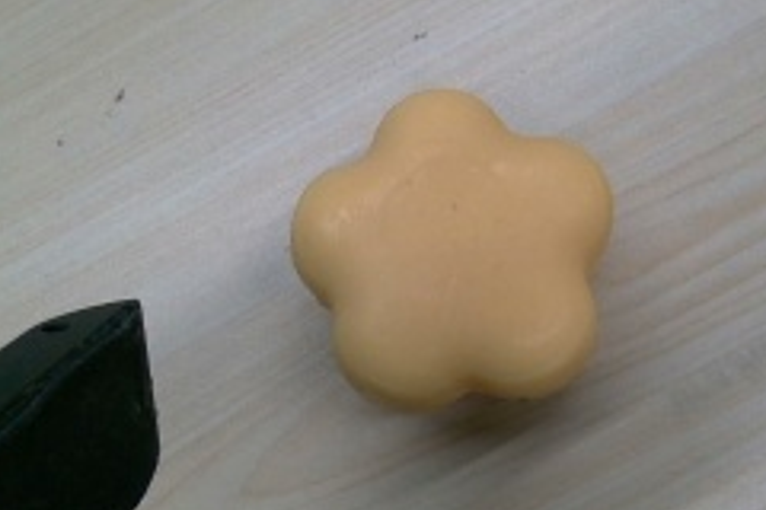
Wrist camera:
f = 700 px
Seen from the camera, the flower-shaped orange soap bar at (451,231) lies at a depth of 12.8 cm.
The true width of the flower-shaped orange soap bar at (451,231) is 5.9 cm.
